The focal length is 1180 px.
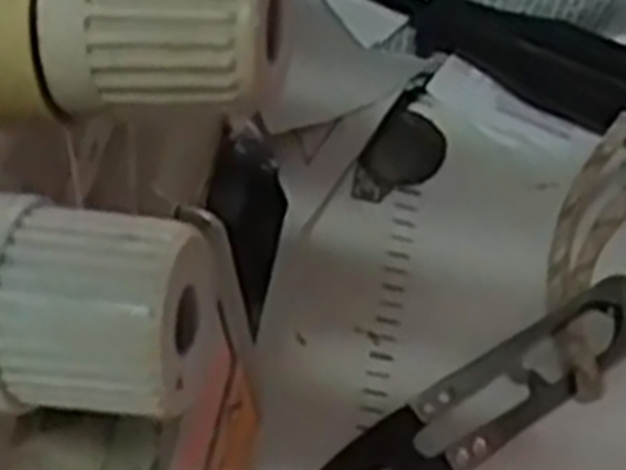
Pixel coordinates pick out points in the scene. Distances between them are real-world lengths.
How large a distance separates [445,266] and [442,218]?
1.4 centimetres

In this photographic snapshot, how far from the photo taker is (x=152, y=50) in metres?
0.114

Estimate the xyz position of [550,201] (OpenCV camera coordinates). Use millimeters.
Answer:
(64, -9, 325)

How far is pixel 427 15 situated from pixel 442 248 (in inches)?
2.70

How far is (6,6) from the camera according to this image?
0.373 ft

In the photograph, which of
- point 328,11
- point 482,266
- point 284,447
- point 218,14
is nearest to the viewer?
point 218,14

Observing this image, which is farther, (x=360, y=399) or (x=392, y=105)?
(x=392, y=105)

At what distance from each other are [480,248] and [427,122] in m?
0.042

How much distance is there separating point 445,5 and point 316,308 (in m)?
0.096

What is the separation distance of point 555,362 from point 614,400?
17mm

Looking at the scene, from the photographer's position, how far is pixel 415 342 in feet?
0.995

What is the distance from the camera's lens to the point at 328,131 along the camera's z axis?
0.327 m

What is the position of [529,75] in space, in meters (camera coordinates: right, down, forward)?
(0.058, -0.043, 0.329)

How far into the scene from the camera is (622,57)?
0.320m

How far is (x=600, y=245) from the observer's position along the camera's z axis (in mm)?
320

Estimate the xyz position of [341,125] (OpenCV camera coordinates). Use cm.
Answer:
(0.8, -3.0, 32.9)

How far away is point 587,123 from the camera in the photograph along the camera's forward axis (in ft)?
1.099

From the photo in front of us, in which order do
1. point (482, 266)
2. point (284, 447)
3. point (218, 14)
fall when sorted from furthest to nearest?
point (482, 266) > point (284, 447) > point (218, 14)

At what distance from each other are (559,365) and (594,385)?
0.013m

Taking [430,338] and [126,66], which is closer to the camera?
[126,66]

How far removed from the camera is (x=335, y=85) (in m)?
0.335

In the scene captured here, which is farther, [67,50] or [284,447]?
[284,447]

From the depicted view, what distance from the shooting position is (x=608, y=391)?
0.301 m
